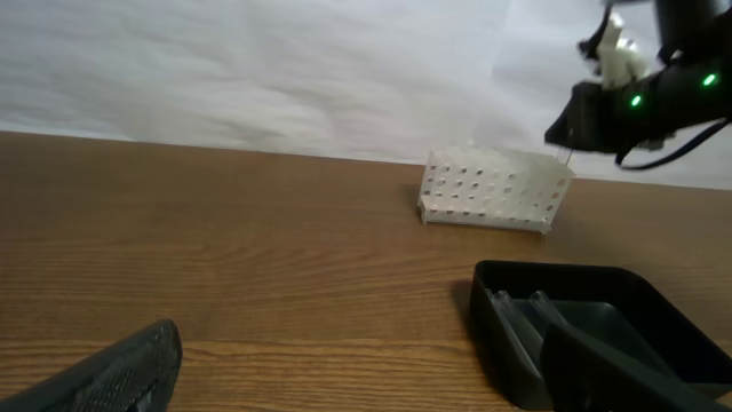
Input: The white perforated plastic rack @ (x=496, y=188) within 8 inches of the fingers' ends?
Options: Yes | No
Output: No
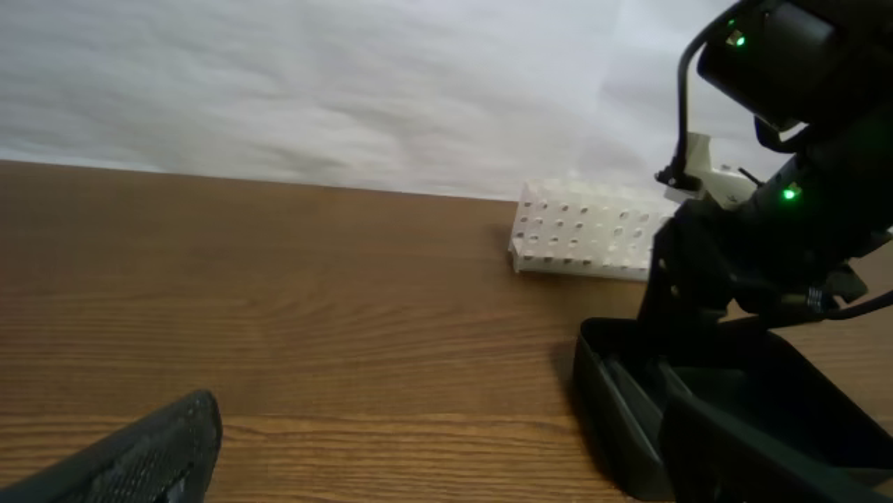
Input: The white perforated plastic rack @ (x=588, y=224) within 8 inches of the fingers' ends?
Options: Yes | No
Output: No
